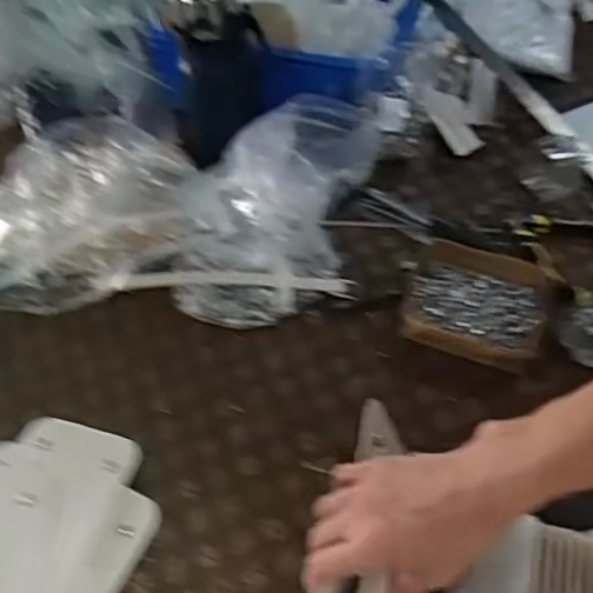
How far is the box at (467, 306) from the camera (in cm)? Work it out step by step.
Edges: (405, 285), (547, 323)
Physical size ≈ 16.3 cm
Size in pixels = sqrt((547 - 405)^2 + (323 - 285)^2) = 147 px
Focal length ≈ 660 px
Depth = focal length * physical size / size in pixels = 660 * 16.3 / 147 = 73.2 cm
